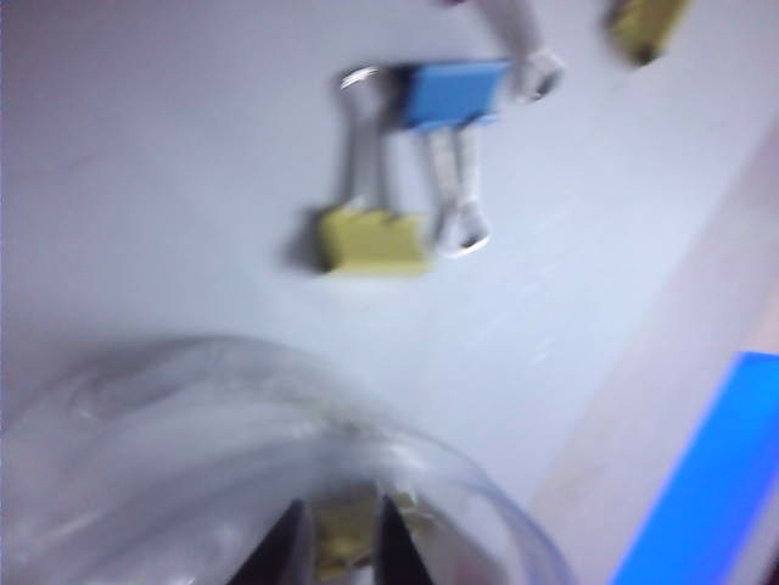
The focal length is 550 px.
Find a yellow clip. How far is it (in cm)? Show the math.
Position in the image: (363, 243)
Endpoints: (320, 239), (418, 242)
Span in pixels = √((418 − 320)² + (242 − 239)²) = 98 px
Actual span ≈ 2.5 cm
Distance from the camera = focal length × actual span ÷ span in pixels = 550 × 2.5 ÷ 98 = 14.0 cm
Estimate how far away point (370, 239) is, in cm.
13.3
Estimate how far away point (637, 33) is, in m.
0.166
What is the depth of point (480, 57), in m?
0.148
